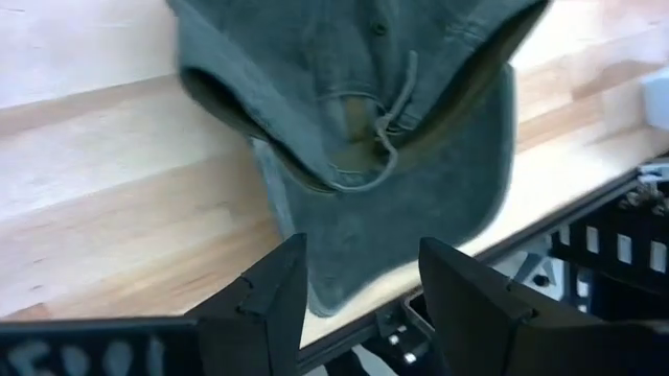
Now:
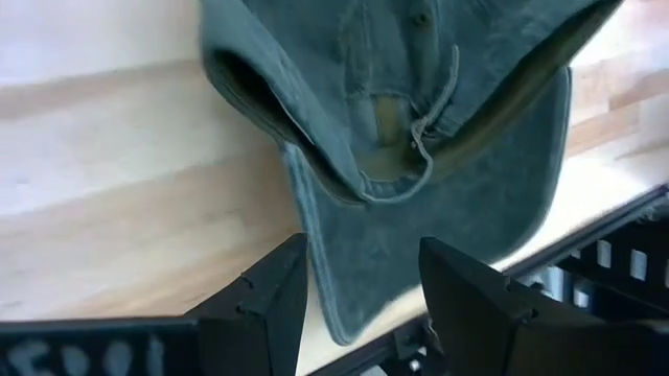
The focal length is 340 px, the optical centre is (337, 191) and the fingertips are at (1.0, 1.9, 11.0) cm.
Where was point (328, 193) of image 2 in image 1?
[298, 182]
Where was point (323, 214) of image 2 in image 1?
[292, 200]
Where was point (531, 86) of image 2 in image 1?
[481, 83]
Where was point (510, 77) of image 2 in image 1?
[458, 76]
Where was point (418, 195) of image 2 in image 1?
[385, 184]
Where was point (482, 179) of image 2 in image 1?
[444, 168]
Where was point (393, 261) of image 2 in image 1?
[367, 245]
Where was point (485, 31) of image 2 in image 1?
[441, 37]
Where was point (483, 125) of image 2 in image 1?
[441, 120]
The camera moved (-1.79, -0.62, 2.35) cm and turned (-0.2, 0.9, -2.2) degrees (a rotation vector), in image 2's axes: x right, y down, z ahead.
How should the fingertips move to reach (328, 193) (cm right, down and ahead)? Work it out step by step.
Match in image 1: (298, 182)
Lens distortion: small
Corrected for the turn = (298, 182) rotated by (0.2, -0.9, 2.2) degrees = (293, 179)
Shift in x = 293 − 328 = -35 px
Pixels from centre = 293 − 337 = -44 px
Depth = (focal length × move right − pixels from centre × move ahead) ÷ shift = (340 × (-1.79) − (-44) × 2.35) ÷ (-35) = (-608.6 − (-103.4)) ÷ (-35) = -505.2 ÷ (-35) = 14.4 cm
Right of the camera = (x − centre x) × depth ÷ focal length = (328 − 337) × 14.4 ÷ 340 = -0.4 cm
Down from the camera = (y − centre y) × depth ÷ focal length = (193 − 191) × 14.4 ÷ 340 = 0.1 cm
Offset = (right, down, depth) − fingertips = (-0.4, 0.1, 14.4) − (1.0, 1.9, 11.0) = (-1.4, -1.8, 3.4) cm
Would closing now pinch that exact spot? no
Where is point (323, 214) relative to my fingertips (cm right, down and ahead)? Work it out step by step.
Match in image 1: (292, 200)
Lens distortion: small
Corrected for the turn = (292, 200) rotated by (0.2, -0.9, 2.2) degrees = (286, 197)
Shift in x = 286 − 323 = -37 px
Pixels from centre = 286 − 337 = -51 px
Depth = (focal length × move right − pixels from centre × move ahead) ÷ shift = (340 × (-1.79) − (-51) × 2.35) ÷ (-37) = (-608.6 − (-119.85)) ÷ (-37) = -488.75 ÷ (-37) = 13.2 cm
Right of the camera = (x − centre x) × depth ÷ focal length = (323 − 337) × 13.2 ÷ 340 = -0.5 cm
Down from the camera = (y − centre y) × depth ÷ focal length = (214 − 191) × 13.2 ÷ 340 = 0.9 cm
Offset = (right, down, depth) − fingertips = (-0.5, 0.9, 13.2) − (1.0, 1.9, 11.0) = (-1.5, -1.0, 2.2) cm
Would closing now pinch that exact spot? no
